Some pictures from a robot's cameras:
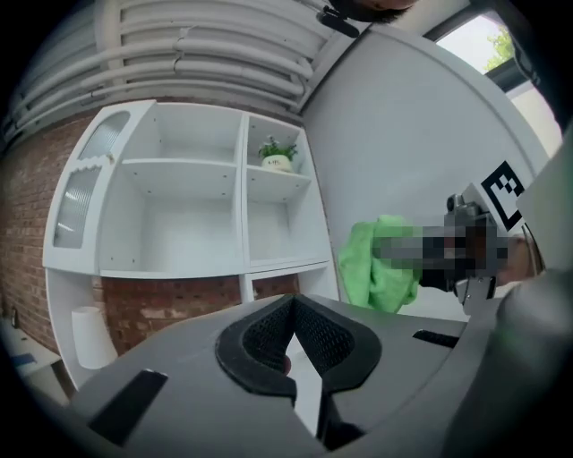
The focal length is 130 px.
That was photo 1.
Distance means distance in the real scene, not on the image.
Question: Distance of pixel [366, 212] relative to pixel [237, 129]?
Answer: 76.8 centimeters

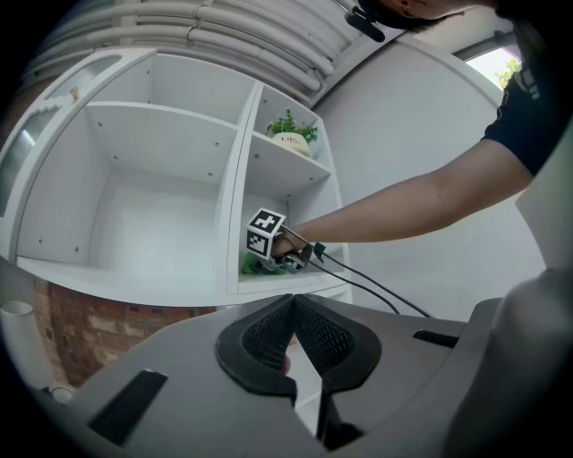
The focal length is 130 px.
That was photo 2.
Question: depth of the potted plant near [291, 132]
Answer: 33.2 centimeters

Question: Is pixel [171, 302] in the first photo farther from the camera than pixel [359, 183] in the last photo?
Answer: No

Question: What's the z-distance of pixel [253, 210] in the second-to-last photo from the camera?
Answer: 62.2 centimeters

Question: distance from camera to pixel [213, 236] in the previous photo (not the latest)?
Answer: 52.1 centimeters

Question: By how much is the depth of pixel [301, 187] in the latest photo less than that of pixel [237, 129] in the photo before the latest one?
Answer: 7.1 centimeters

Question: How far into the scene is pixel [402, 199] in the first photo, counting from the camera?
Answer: 49.5 centimeters

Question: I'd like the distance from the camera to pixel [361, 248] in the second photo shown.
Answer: 61.8 centimeters

